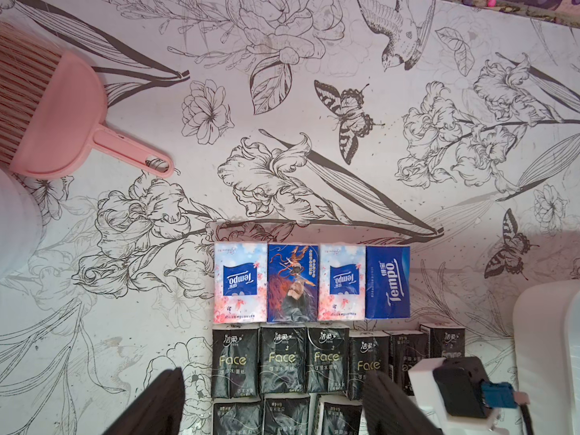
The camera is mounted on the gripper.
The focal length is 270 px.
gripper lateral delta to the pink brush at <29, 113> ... 23.7 centimeters left
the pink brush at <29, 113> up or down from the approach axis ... up
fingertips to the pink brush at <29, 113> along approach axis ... 21.6 centimeters
